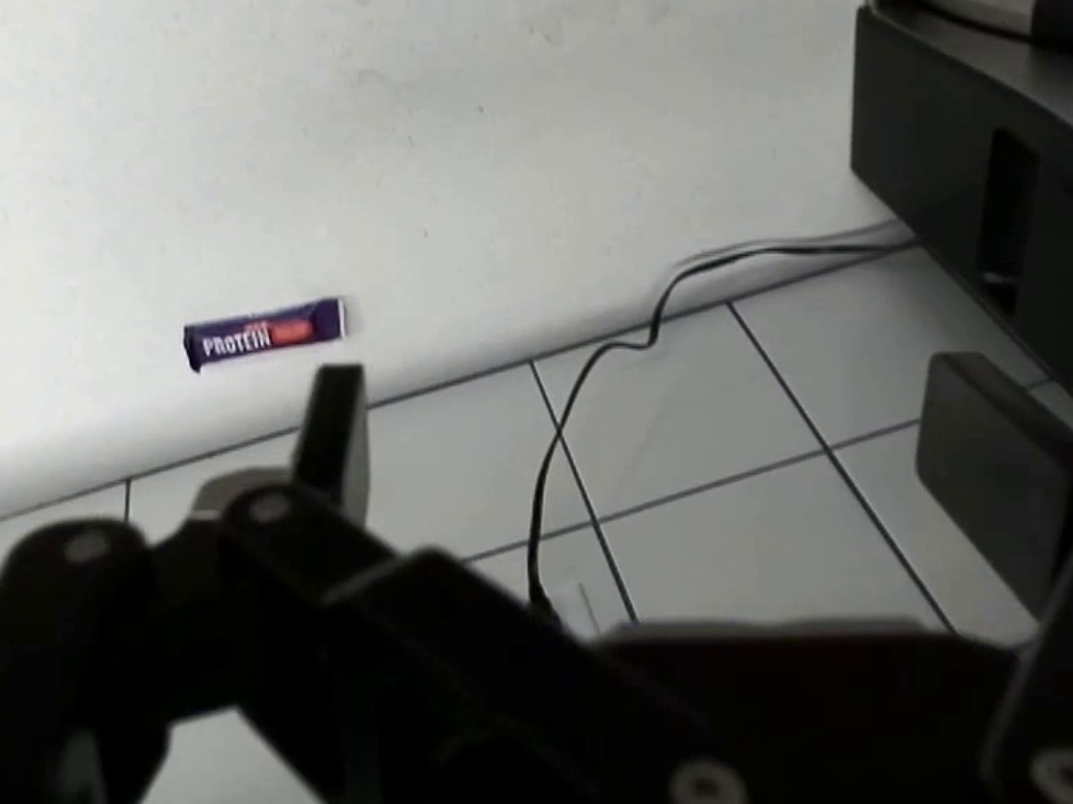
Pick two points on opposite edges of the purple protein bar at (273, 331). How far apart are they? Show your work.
Real size ≈ 14.4 cm
Edge pixels: (186, 349), (345, 317)
Apparent size = √((345 − 186)² + (349 − 317)²) = 162 px
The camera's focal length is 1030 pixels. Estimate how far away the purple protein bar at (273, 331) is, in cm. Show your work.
Distance = focal length × real size / apparent size = 1030 × 14.4 / 162 = 91.6 cm
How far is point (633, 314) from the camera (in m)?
1.006
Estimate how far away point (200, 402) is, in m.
0.964
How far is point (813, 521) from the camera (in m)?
0.806
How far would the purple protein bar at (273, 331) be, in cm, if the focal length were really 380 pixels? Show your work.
Distance = focal length × real size / apparent size = 380 × 14.4 / 162 = 33.8 cm
